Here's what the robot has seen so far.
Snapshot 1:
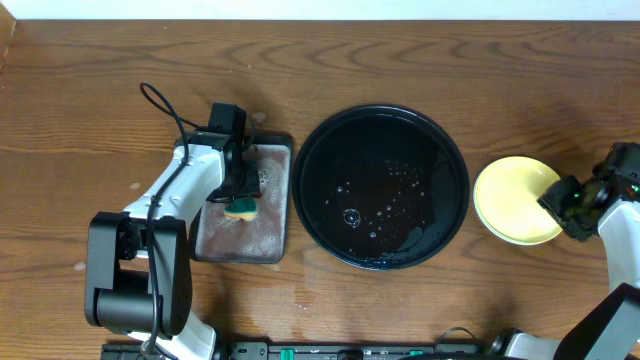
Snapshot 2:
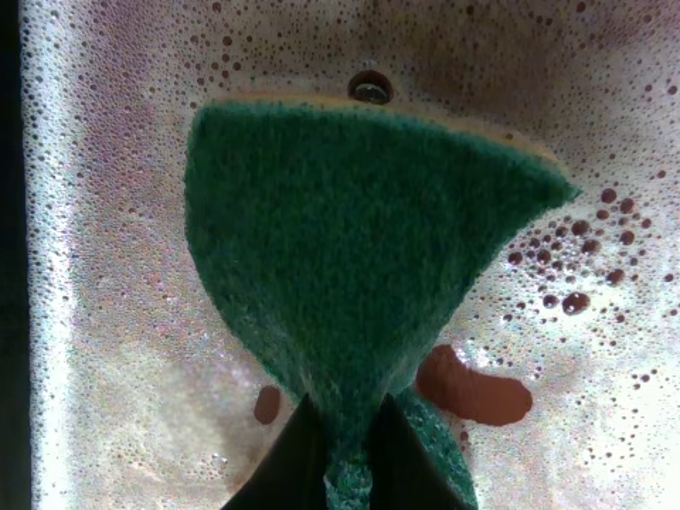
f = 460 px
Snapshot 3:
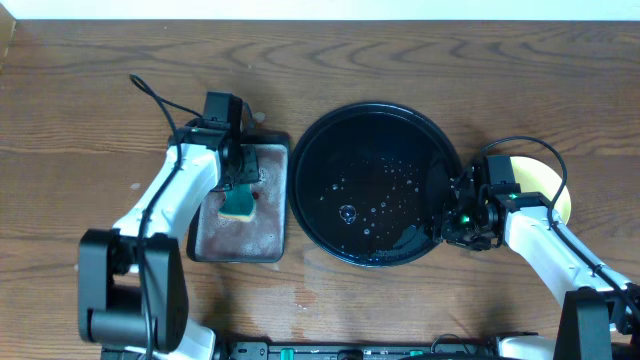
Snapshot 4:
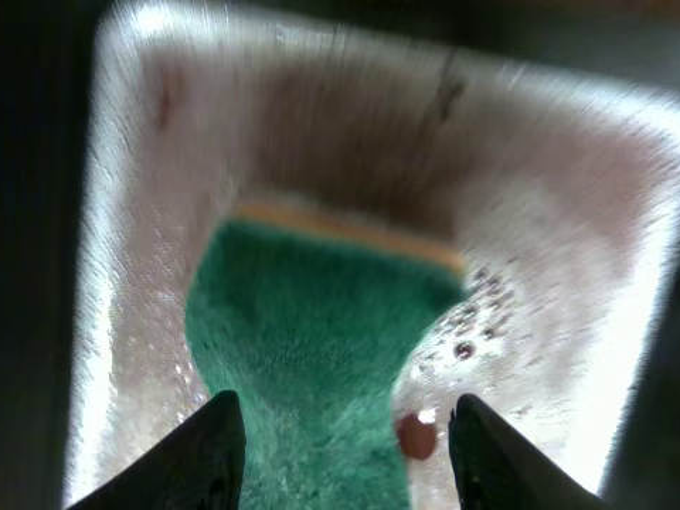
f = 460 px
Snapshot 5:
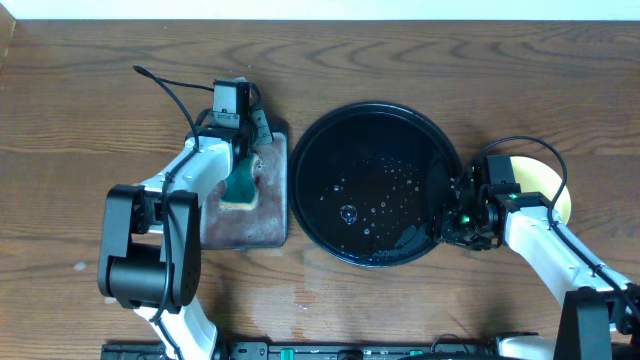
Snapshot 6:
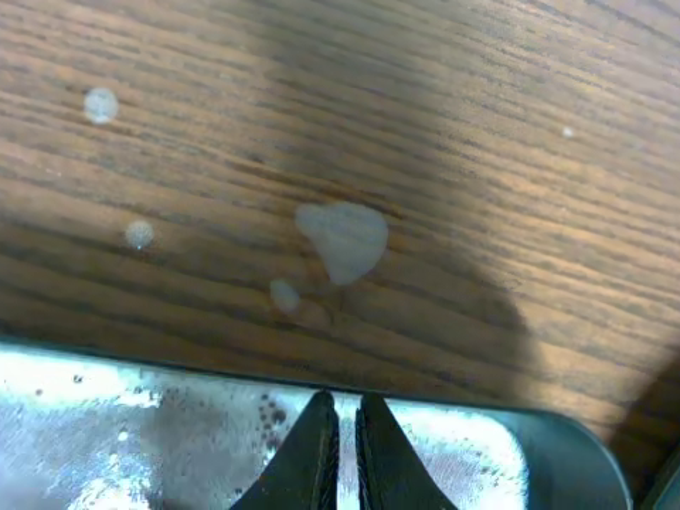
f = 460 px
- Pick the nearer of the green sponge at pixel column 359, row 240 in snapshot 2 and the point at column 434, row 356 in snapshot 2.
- the green sponge at pixel column 359, row 240 in snapshot 2
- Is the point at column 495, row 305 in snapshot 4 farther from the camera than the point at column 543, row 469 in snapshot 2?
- yes
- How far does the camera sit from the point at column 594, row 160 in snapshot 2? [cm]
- about 9.0cm
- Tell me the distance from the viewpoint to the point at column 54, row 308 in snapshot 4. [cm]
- about 14.2cm
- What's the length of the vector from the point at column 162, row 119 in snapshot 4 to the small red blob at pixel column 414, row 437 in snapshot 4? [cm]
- about 12.3cm
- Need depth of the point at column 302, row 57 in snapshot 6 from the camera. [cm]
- about 14.2cm
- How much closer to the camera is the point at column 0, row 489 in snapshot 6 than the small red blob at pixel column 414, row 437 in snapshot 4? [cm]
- 3.5cm
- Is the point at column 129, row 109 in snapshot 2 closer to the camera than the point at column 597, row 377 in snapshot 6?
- yes
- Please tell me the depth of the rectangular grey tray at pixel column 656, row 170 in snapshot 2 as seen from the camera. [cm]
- about 9.0cm
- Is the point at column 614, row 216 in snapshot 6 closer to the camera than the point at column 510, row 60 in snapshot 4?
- no
